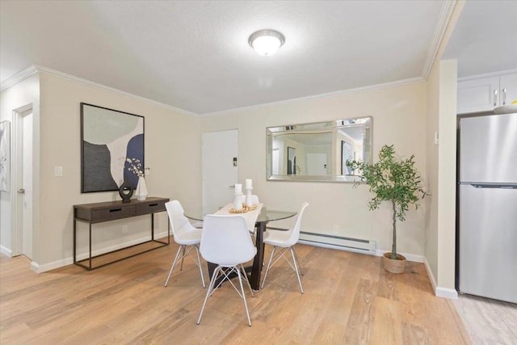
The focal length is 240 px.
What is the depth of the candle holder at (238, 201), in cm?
252.9
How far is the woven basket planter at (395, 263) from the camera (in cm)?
276.0
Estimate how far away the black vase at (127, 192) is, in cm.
340.4
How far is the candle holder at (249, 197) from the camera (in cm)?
269.5
